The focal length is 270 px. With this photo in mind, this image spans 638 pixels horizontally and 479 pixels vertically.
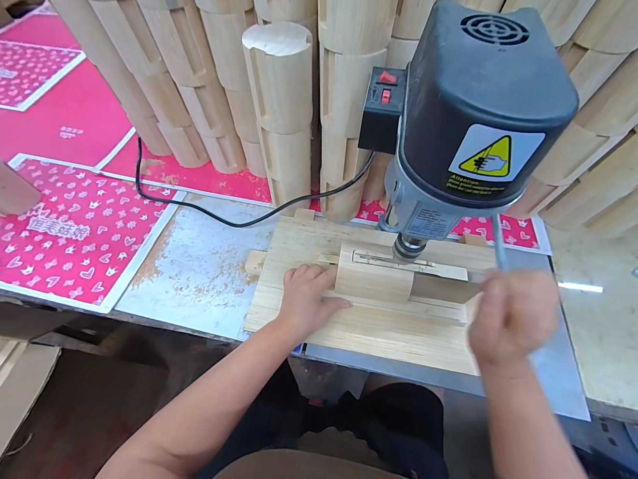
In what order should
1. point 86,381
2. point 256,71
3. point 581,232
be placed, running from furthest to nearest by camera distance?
point 86,381
point 581,232
point 256,71

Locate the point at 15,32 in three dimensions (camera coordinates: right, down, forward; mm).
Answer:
(-1167, -796, 1039)

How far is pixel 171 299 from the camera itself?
1.466ft

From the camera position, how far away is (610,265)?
1.586ft

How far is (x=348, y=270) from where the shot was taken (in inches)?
14.11

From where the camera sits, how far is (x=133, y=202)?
55.2 centimetres

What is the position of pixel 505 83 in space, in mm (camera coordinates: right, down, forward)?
(106, -89, 154)

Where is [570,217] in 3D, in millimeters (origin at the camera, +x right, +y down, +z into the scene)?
(468, -42, 503)

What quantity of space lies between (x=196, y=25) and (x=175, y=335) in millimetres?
1089

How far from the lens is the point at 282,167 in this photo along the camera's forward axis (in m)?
0.425

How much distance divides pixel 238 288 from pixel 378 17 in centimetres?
40.6

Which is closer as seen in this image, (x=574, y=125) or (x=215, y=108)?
(x=574, y=125)

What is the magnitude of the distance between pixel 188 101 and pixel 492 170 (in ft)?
1.633

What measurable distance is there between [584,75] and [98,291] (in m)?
0.751

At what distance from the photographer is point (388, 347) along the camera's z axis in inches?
15.20

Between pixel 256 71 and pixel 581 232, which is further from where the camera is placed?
pixel 581 232

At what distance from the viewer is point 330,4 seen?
261 mm

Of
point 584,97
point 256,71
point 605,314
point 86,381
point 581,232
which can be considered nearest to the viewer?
point 256,71

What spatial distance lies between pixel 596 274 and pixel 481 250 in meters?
0.209

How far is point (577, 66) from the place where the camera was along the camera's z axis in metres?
0.320

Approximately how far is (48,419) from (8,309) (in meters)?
0.259

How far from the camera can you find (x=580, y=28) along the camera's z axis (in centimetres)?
29.8
